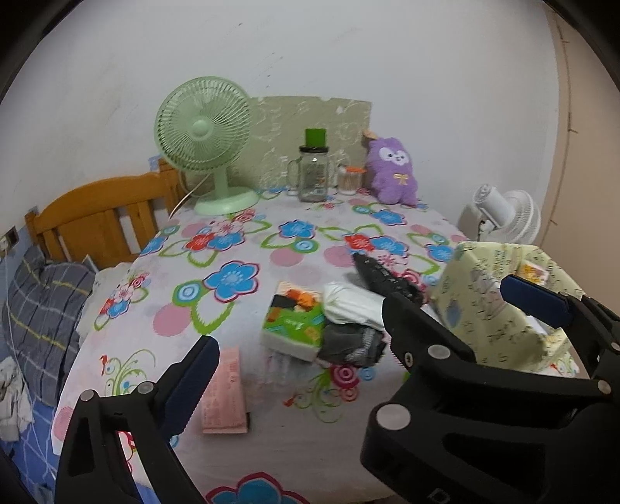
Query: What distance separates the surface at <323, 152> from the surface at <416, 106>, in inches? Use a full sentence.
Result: Going straight from the surface at <323, 152> to the surface at <416, 106> covers 15.3 inches.
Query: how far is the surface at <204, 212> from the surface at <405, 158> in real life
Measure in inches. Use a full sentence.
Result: The vector from the surface at <405, 158> to the surface at <204, 212> has a length of 22.0 inches.
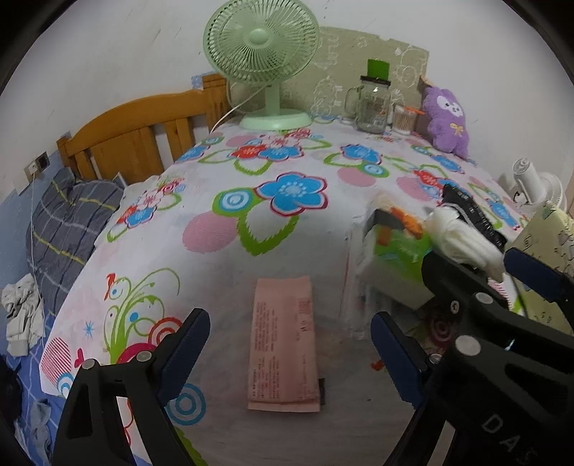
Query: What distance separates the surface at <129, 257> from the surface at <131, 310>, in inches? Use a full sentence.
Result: Going straight from the surface at <129, 257> to the surface at <131, 310> covers 2.6 inches.
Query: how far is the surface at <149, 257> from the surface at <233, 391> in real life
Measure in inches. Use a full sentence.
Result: The vector from the surface at <233, 391> to the surface at <149, 257> has a length of 5.6 inches.
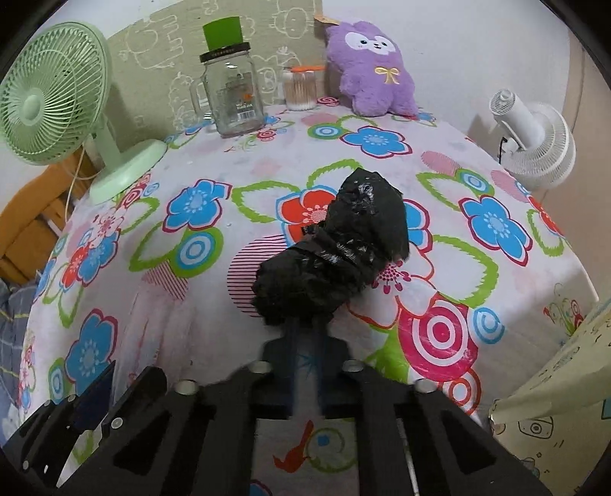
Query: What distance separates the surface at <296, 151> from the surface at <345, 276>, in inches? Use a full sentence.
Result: Going straight from the surface at <296, 151> to the surface at <345, 276> covers 7.4 inches.
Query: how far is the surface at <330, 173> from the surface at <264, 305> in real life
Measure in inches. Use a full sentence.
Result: The vector from the surface at <264, 305> to the surface at <330, 173> has a length of 5.8 inches.
